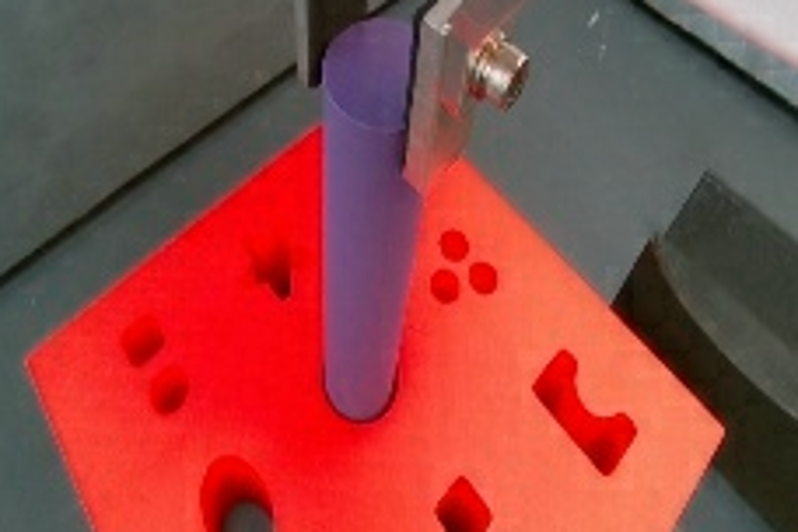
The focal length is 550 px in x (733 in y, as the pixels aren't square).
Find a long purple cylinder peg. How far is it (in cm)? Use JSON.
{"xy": [369, 215], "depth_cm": 15.7}
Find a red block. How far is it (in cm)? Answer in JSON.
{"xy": [533, 460], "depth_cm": 23.6}
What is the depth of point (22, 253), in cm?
33.3
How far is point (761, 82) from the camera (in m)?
0.413
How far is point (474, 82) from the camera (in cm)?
11.9
